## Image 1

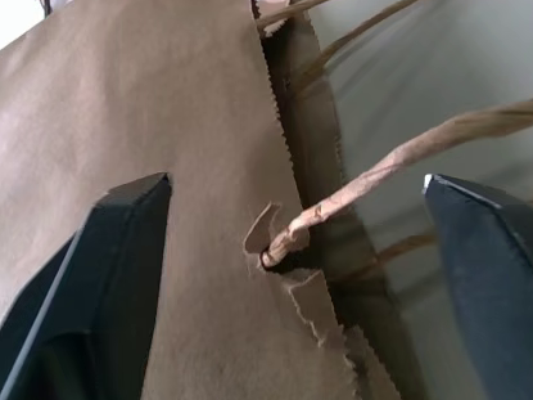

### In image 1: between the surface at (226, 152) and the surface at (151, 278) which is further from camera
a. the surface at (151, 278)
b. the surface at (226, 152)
b

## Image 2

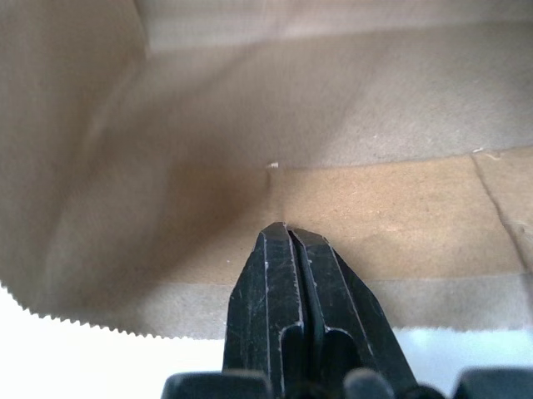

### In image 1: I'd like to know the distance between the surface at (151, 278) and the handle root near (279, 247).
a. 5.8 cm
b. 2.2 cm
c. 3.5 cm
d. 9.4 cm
c

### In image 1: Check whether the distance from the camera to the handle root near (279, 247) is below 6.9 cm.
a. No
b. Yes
a

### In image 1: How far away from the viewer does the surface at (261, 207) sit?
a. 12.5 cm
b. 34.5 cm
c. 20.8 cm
a

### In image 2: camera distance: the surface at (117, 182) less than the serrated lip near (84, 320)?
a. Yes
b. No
b

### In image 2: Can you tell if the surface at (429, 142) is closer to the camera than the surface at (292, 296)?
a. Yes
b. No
b

